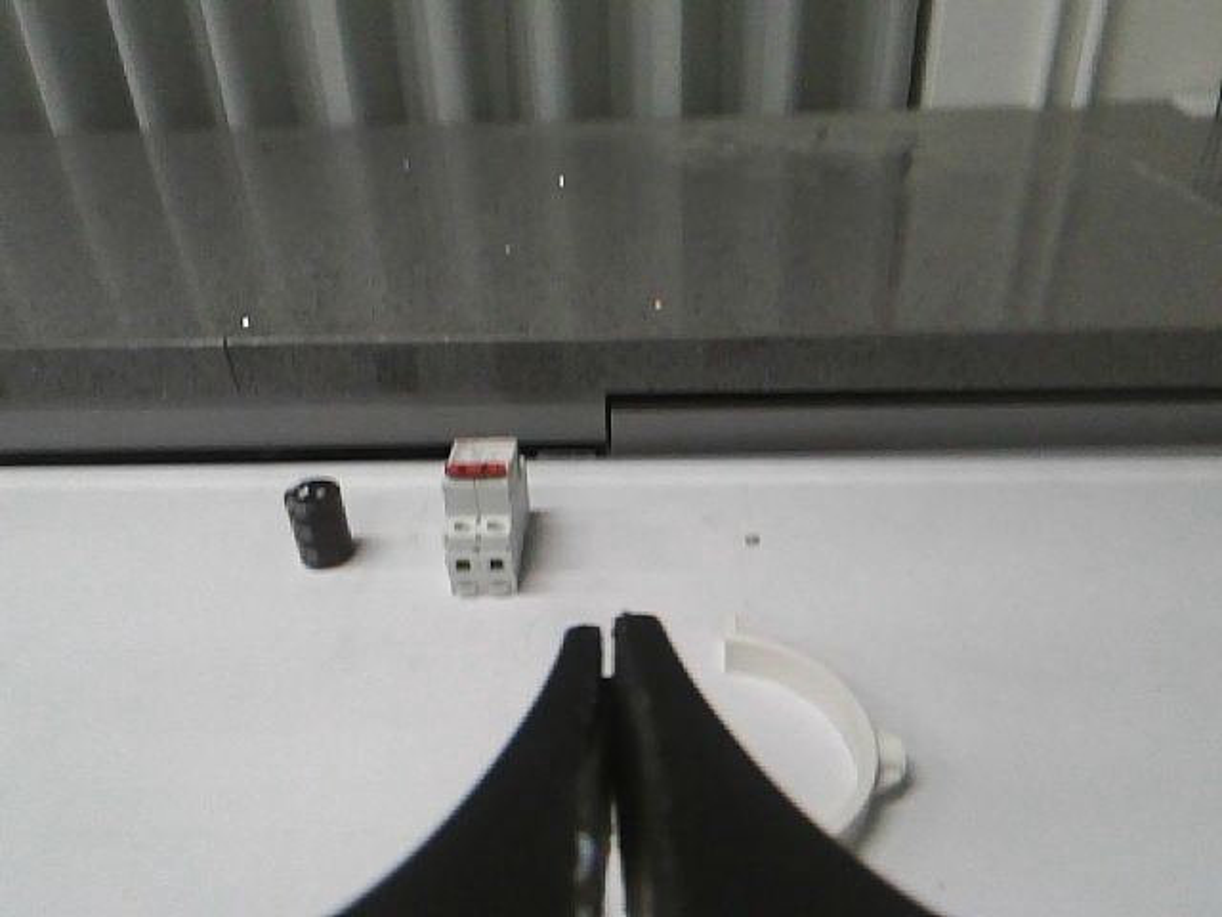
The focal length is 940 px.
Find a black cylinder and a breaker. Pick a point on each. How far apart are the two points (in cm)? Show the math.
Black cylinder: at (316, 505), depth ≈ 50.9 cm
Breaker: at (485, 495), depth ≈ 48.8 cm
Offset across the image ≈ 9.4 cm
Depth offset = 50.9 − 48.8 = 2.1 cm
Distance = √(offset across the image² + depth offset²) = √(9.4² + 2.1²) = 9.6 cm
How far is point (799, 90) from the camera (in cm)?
103.2
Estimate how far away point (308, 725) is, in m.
0.437
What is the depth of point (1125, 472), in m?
0.583
